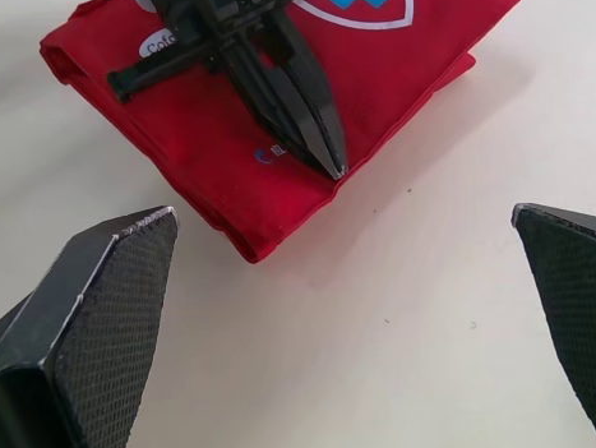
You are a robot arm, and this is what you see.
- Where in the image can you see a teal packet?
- This photo doesn't show any teal packet.
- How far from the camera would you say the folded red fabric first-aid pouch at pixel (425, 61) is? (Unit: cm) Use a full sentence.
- The folded red fabric first-aid pouch at pixel (425, 61) lies at roughly 23.7 centimetres from the camera.
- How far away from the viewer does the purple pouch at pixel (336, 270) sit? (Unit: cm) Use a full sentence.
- I can't answer that: there isn't a purple pouch in the photo.
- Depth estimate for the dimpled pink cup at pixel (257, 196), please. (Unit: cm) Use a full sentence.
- This image doesn't seem to have a dimpled pink cup in it.
